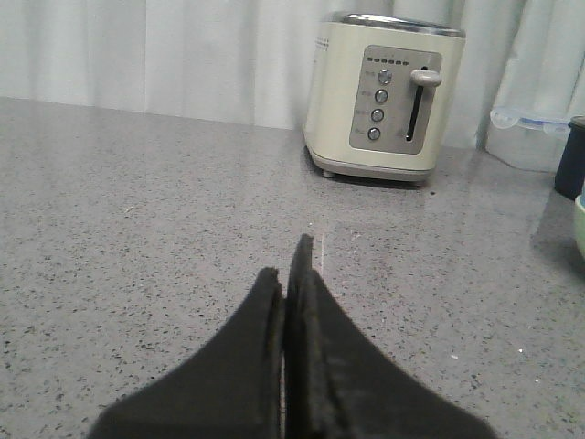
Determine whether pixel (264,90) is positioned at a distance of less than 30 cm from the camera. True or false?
false

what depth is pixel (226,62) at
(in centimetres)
Close to 71.3 cm.

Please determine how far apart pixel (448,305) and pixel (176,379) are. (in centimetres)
27.2 cm or so.

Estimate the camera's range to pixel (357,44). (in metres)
Around 0.460 m.

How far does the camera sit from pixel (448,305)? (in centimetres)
Estimated at 30.3 cm.

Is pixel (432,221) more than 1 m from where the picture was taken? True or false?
false

